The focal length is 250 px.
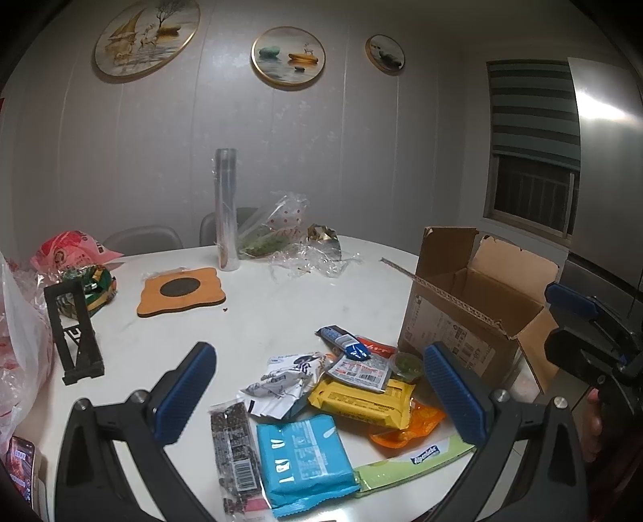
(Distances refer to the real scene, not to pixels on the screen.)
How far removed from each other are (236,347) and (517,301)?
0.426m

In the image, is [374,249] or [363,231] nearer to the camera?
[374,249]

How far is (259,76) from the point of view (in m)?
0.911

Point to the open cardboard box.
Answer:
(474, 309)

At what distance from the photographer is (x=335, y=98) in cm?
111.2

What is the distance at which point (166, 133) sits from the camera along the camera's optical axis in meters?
0.855

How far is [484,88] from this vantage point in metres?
1.233

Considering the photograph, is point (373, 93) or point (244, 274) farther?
point (373, 93)

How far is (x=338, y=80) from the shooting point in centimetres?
106.7

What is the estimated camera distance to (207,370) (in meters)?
0.093

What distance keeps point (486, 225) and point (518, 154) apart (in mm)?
644

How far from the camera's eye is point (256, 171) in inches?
44.21

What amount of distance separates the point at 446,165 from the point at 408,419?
1923 mm

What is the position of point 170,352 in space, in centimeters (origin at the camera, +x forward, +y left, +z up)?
(29.7, 21.6, -12.0)

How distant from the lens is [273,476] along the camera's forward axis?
0.433ft

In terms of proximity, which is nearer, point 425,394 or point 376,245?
point 425,394

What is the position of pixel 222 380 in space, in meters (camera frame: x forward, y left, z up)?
(0.269, 0.120, -0.137)

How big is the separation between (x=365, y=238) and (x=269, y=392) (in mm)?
1379
